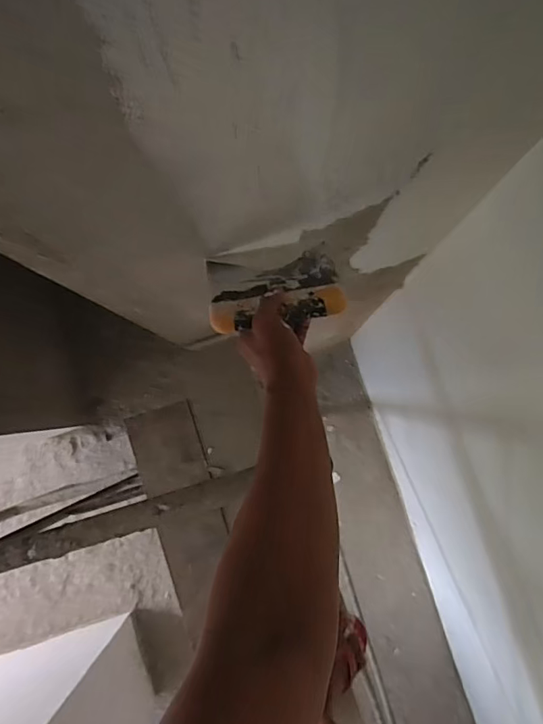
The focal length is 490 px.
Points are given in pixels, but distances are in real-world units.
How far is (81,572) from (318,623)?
2490mm

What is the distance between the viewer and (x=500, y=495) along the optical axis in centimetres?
104.9

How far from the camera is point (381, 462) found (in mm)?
2372

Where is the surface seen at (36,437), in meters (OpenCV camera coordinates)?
(-1.199, 0.388, 2.522)

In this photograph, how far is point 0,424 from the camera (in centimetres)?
184.7

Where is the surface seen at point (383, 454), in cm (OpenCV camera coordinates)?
(53.8, 44.4, 236.3)

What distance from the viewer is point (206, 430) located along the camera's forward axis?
42.46 inches

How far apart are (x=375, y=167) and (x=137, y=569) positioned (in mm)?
2368

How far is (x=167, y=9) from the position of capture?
0.769 ft

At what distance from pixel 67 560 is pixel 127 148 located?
2573 mm

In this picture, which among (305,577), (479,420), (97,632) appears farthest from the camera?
(97,632)

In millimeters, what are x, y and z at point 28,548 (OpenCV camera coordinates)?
(-365, 280, 741)

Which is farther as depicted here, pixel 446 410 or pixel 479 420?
pixel 446 410

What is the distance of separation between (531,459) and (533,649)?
1.743 feet

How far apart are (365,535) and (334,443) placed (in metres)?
0.48

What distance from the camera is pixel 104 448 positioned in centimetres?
250.0

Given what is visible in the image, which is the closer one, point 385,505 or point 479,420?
point 479,420

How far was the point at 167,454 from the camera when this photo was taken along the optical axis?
3.626ft

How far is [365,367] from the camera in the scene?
2239 millimetres

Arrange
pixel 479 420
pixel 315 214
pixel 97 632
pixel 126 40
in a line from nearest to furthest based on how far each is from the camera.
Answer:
pixel 126 40 → pixel 315 214 → pixel 479 420 → pixel 97 632

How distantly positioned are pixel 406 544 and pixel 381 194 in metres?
2.16

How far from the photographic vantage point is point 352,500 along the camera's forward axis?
2.45 metres

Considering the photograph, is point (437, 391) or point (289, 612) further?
point (437, 391)
